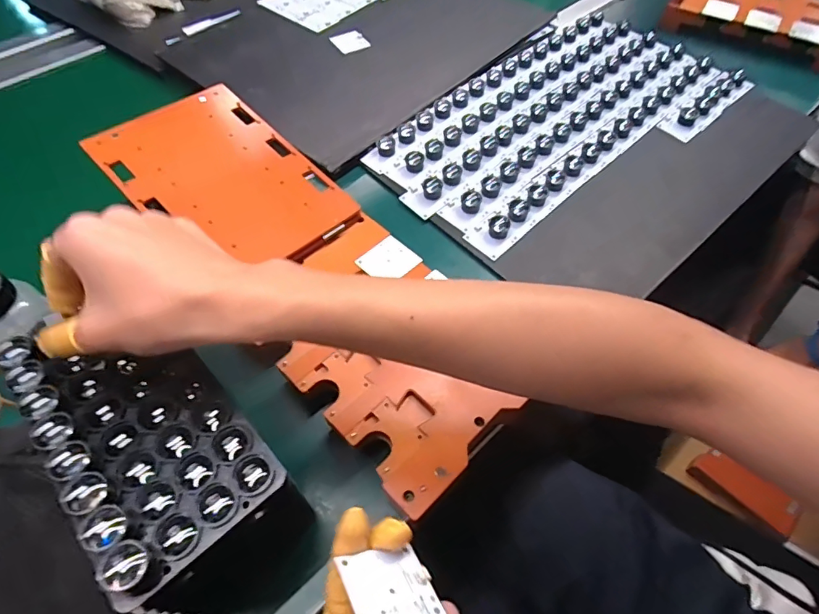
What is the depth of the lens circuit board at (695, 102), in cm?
62.8
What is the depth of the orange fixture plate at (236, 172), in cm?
47.3
